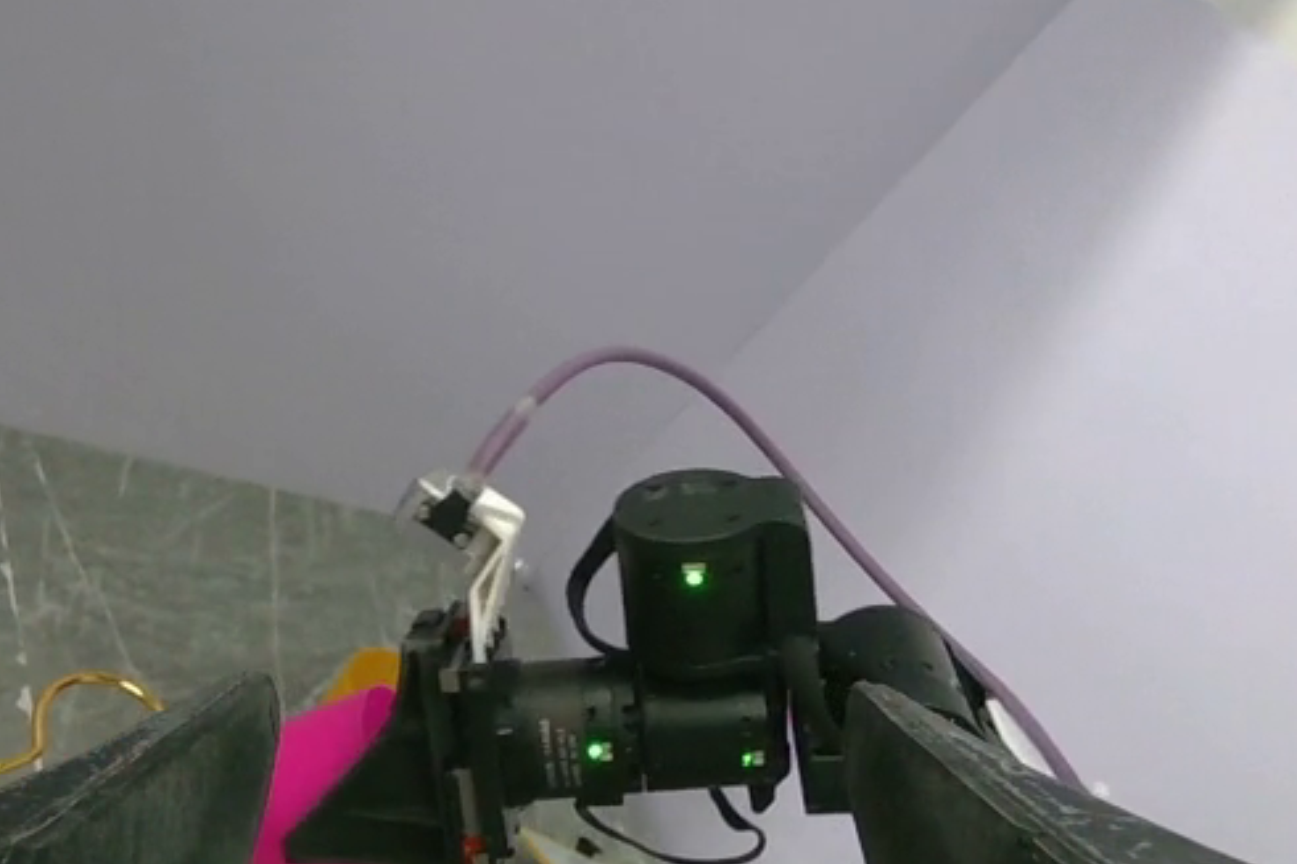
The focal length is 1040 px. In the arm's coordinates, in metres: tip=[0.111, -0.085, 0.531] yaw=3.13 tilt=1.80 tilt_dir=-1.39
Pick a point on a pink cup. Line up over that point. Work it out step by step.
Pink cup: at (320, 741)
Going straight down, the gripper lands: below the image
Error right in the image ≈ 0.039 m
Error up in the image ≈ 0.220 m
Image right, in the arm's axes = (cos(yaw), sin(yaw)) = (cos(3.13), sin(3.13)) = (-1.000, 0.012)
Image up, in the arm's axes = (-sin(yaw), cos(yaw)) = (-0.012, -1.000)
Move = error right * image right + error up * image up = 0.039 * (-1.000, 0.012) + 0.220 * (-0.012, -1.000) = (-0.042, -0.220) m
Target = tip + move = (0.111, -0.085) + (-0.042, -0.220) = (0.069, -0.305) m
Length of the move = sqrt((-0.042)^2 + (-0.220)^2) = 0.224 m
Lined up to begin with (within 0.02 m)? 0.224 >= 0.02, so no
